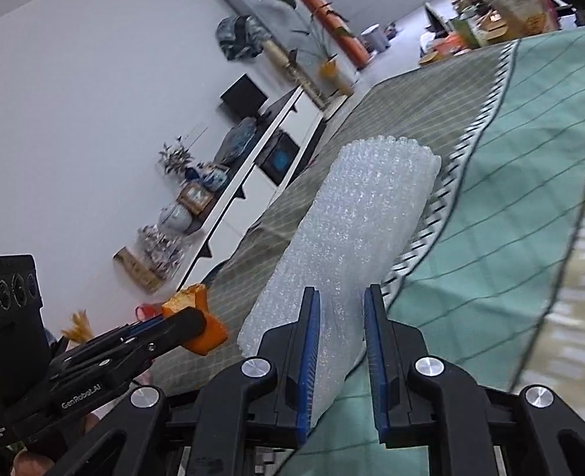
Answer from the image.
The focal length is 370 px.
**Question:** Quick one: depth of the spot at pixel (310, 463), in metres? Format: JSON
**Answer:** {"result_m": 0.155}

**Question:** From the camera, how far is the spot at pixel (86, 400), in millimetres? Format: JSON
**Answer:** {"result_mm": 153}

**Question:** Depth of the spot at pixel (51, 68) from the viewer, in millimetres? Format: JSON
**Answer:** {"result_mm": 1693}

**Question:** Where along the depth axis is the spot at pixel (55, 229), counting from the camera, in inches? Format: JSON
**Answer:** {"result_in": 62.0}

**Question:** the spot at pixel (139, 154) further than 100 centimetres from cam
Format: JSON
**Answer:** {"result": true}

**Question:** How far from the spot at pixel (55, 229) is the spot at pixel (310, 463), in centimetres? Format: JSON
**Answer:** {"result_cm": 188.0}

